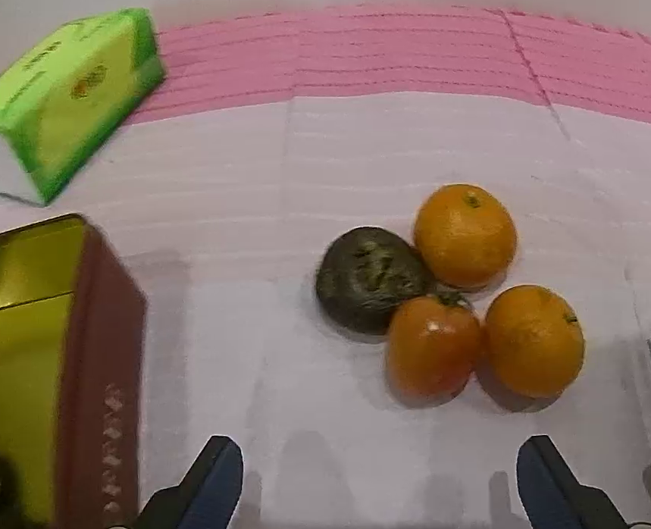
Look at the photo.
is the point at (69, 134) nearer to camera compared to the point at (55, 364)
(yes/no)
No.
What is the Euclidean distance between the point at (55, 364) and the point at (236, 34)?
11 in.
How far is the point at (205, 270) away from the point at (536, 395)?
6 in.
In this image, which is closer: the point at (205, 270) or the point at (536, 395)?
The point at (536, 395).
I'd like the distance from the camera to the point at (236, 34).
13 in.
